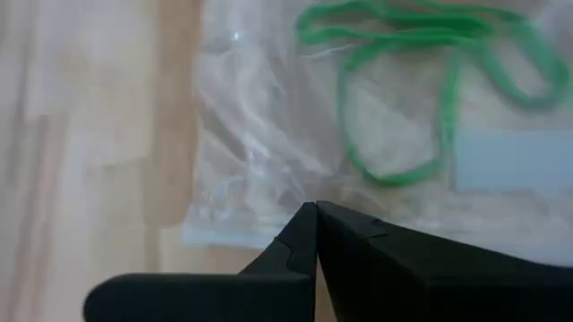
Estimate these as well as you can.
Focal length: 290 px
Between the spot at pixel 38,162 and the spot at pixel 504,219, what's closest to the camera?
The spot at pixel 504,219.
Is it more than 48 mm from the camera to the spot at pixel 314,227? Reply YES or NO.
YES.
Okay, how far behind the spot at pixel 57,292 does the spot at pixel 125,18 sit?
Around 32 mm.
The spot at pixel 504,219 is how far from the spot at pixel 38,162?
Around 216 mm.
Given the spot at pixel 371,220 and the spot at pixel 377,164, return the one closer to the camera.
The spot at pixel 371,220.
